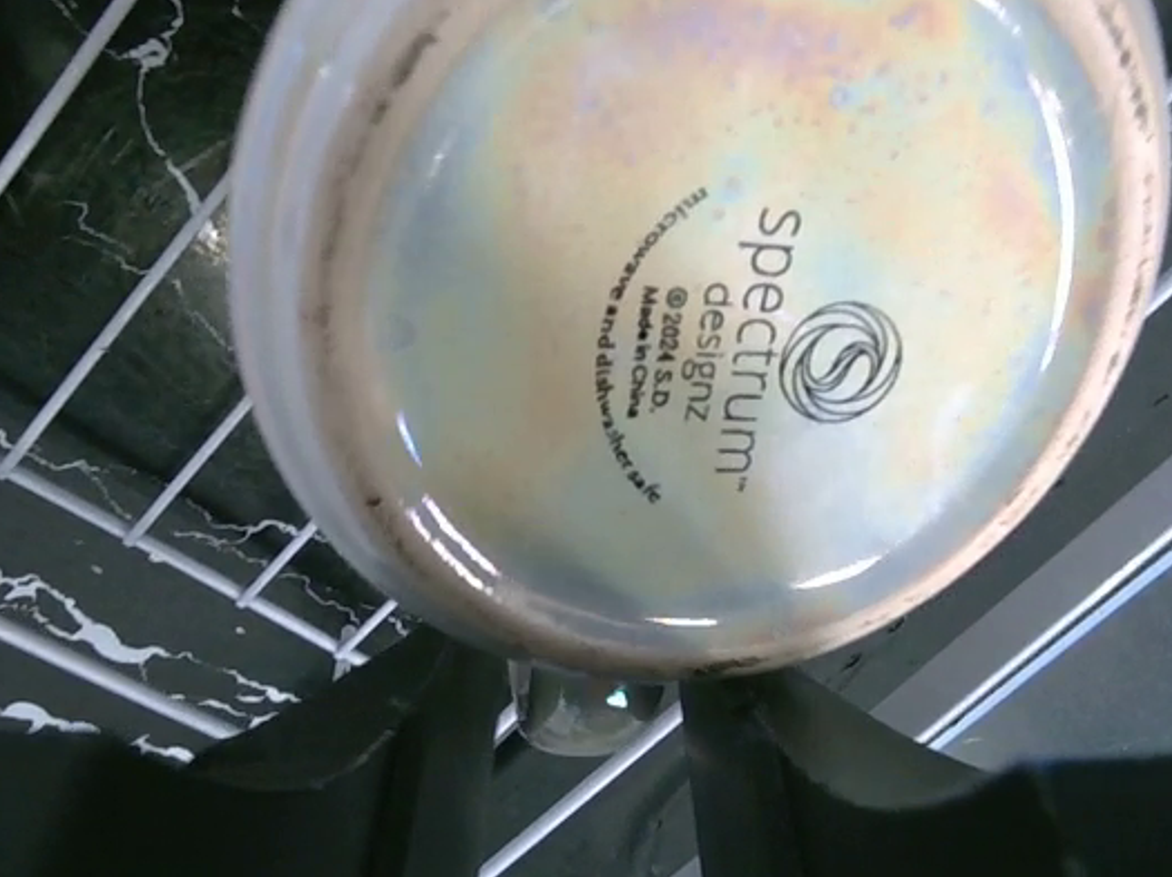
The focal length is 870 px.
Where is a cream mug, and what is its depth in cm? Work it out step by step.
Pixel: (693, 282)
Edge pixels: (233, 307), (1144, 307)
Span in the image = 1144 − 233 = 911 px
Actual span ≈ 8.7 cm
Distance = focal length × actual span ÷ span in the image = 870 × 8.7 ÷ 911 = 8.3 cm
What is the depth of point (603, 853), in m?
0.308
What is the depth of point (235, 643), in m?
0.241
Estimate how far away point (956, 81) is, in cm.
7.3
